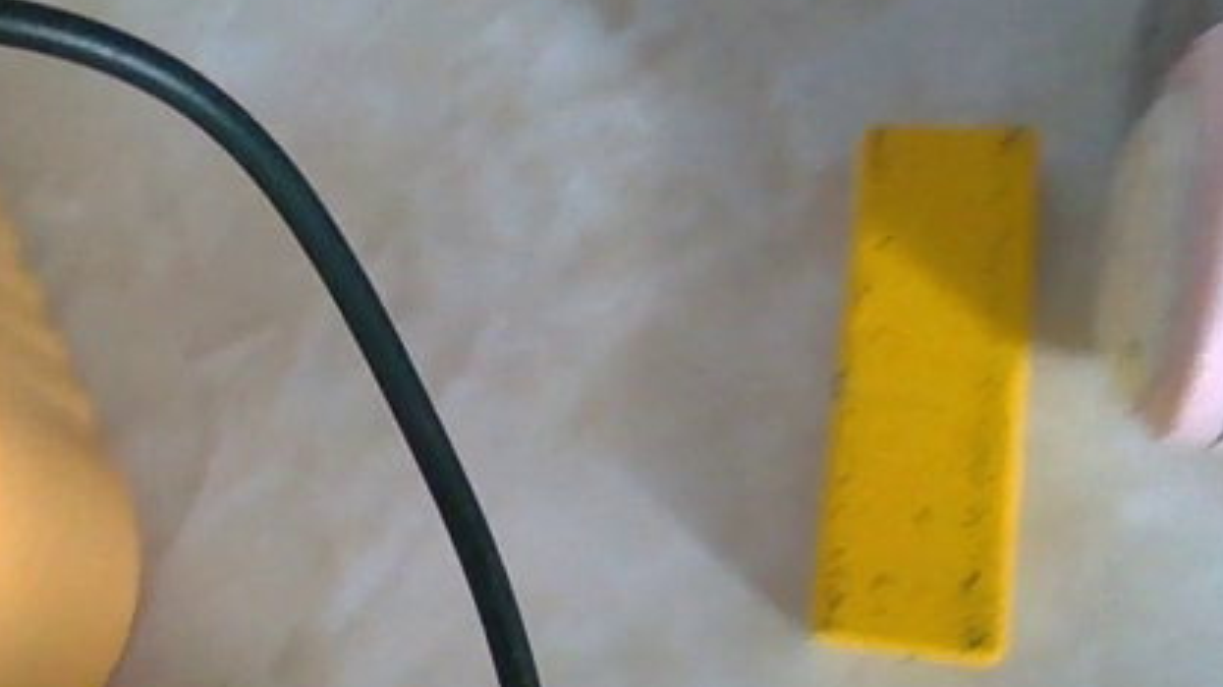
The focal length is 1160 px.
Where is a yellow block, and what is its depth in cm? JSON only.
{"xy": [935, 328], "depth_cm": 19.0}
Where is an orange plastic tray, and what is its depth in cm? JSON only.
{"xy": [7, 520], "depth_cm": 17.5}
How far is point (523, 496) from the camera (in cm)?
21.7
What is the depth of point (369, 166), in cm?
24.5
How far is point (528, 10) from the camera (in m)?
0.246
